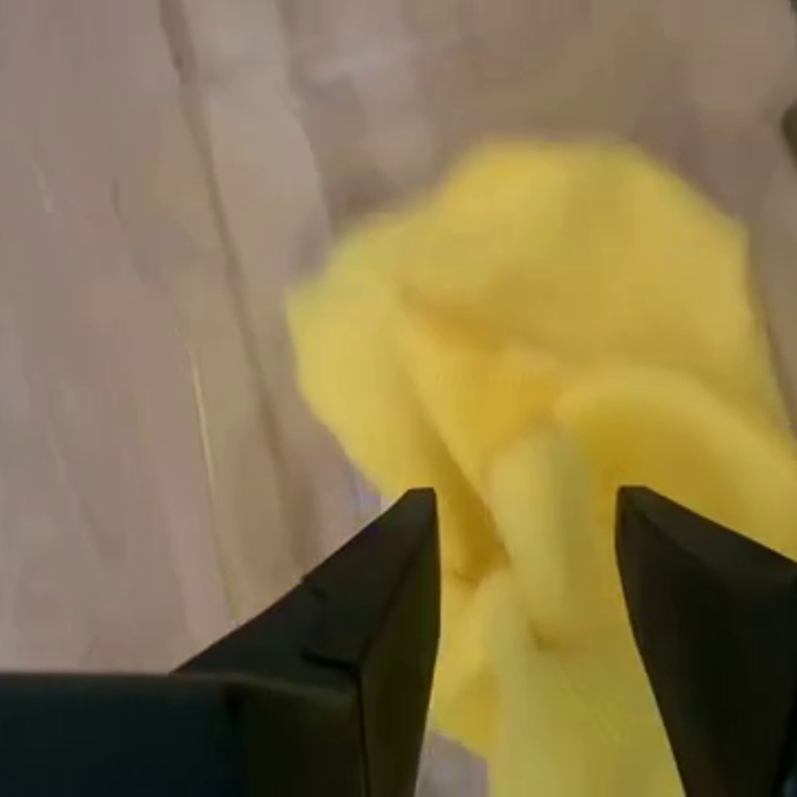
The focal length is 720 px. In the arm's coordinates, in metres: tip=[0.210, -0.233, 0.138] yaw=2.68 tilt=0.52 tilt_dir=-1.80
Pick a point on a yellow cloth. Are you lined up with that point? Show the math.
Yellow cloth: at (532, 350)
Where the gripper would land: (537, 526)
Error right in the picture ≈ -0.001 m
Error up in the picture ≈ 0.051 m
Picture right, in the arm's axes = (cos(yaw), sin(yaw)) = (cos(2.68), sin(2.68)) = (-0.895, 0.445)
Picture up, in the arm's axes = (-sin(yaw), cos(yaw)) = (-0.445, -0.895)
Move = error right × picture right + error up × picture up = -0.001 × (-0.895, 0.445) + 0.051 × (-0.445, -0.895) = (-0.022, -0.046) m
Goal = tip + move = (0.210, -0.233) + (-0.022, -0.046) = (0.188, -0.279) m
Distance to move = √((-0.022)² + (-0.046)²) = 0.051 m
Lined up (within 0.02 m)? 0.051 ≥ 0.02, so no
